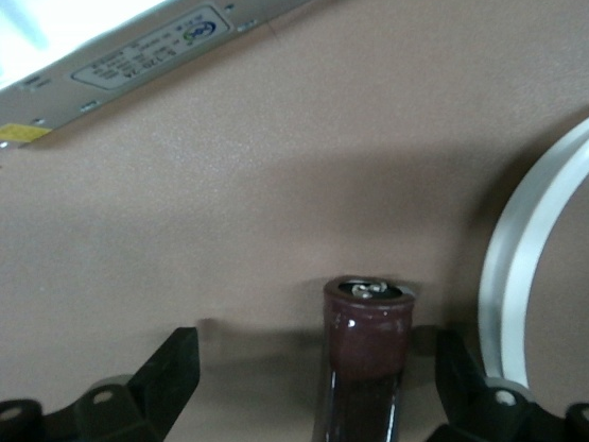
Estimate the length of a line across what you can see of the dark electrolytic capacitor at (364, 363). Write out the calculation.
Physical size ≈ 2.6 cm
Edges: (324, 360), (405, 367)
Size in pixels = √((405 - 324)² + (367 - 360)²) = 81 px
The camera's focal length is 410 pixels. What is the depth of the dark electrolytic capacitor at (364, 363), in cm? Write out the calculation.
Distance from the camera = focal length · physical size / size in pixels = 410 · 2.6 / 81 = 13.2 cm
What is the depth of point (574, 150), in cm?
12.2
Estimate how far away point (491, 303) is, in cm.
13.4
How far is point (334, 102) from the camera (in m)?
0.15
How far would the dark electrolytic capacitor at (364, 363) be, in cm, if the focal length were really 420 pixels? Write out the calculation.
Distance from the camera = focal length · physical size / size in pixels = 420 · 2.6 / 81 = 13.5 cm
